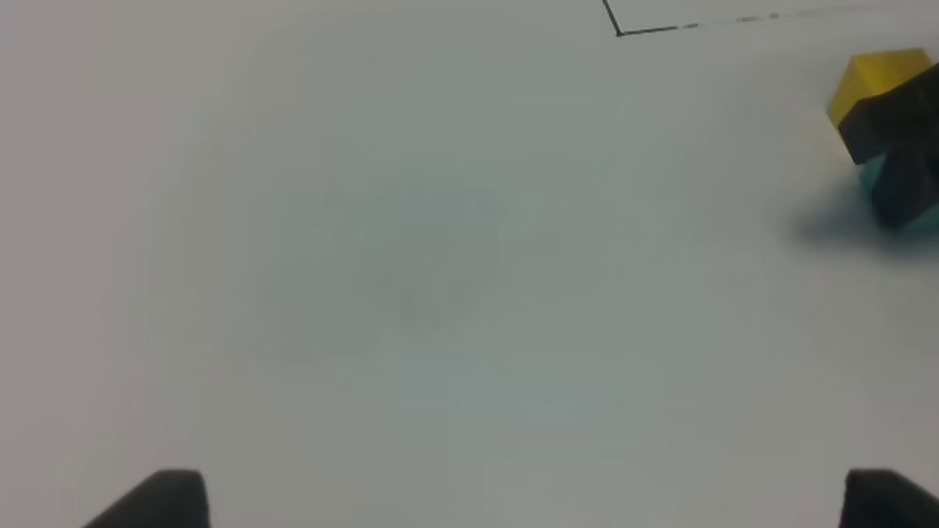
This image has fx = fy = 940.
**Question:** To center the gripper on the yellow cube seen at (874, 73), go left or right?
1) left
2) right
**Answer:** 2) right

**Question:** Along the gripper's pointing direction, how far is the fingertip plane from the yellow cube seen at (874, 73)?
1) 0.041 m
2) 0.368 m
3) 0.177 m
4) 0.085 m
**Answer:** 2) 0.368 m

